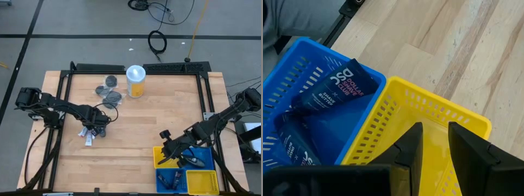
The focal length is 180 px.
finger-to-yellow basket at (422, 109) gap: 104 mm
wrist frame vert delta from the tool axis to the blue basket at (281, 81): up by 7 mm
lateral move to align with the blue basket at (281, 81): left by 159 mm
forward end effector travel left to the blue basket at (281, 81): 88 mm
